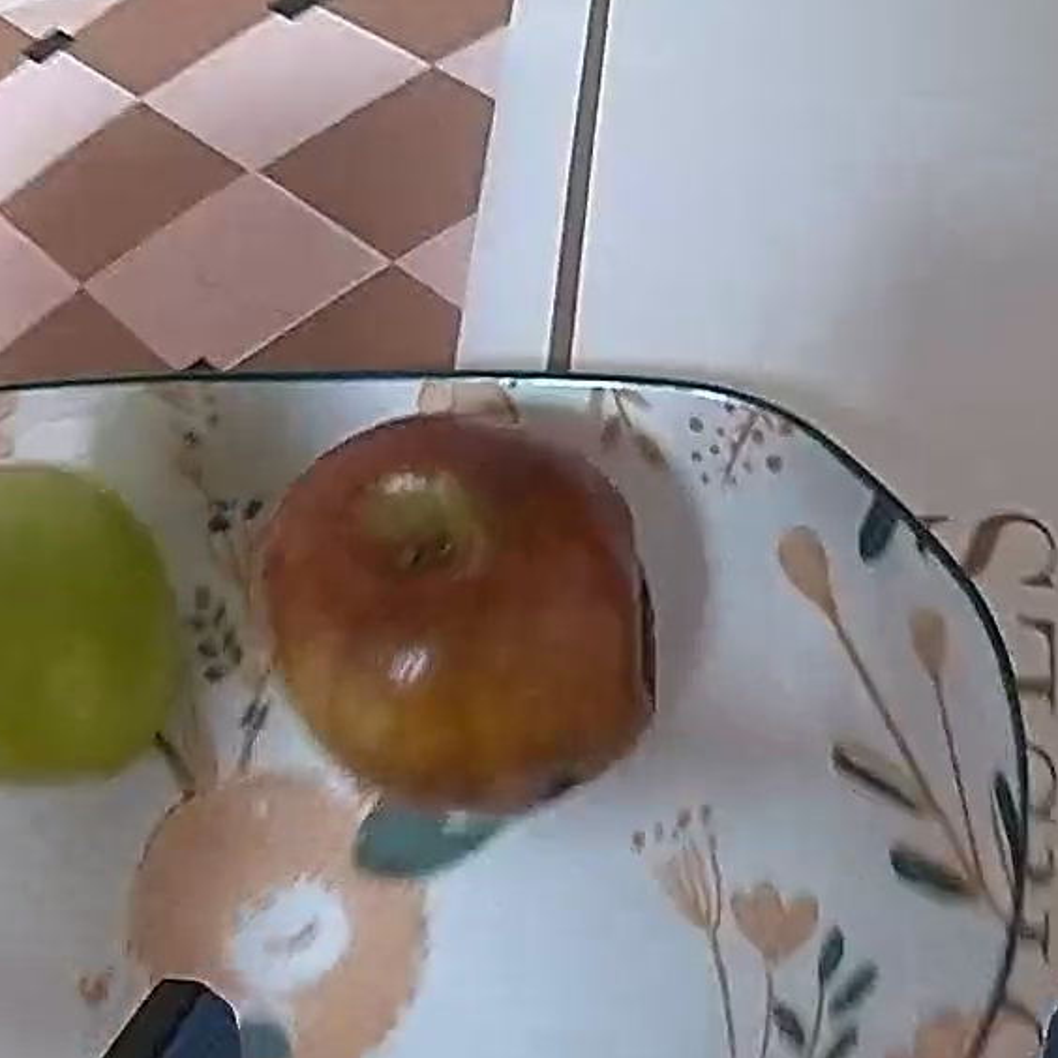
[request] Which side of the green apple at pixel (36, 606), left or right as the camera sees it, would you poke so that it slides farther from the brown apple at pixel (453, 589)?
[reply] right
[request] Turned upside down by a half turn, would the image show the green apple at pixel (36, 606) in its left half?
[reply] no
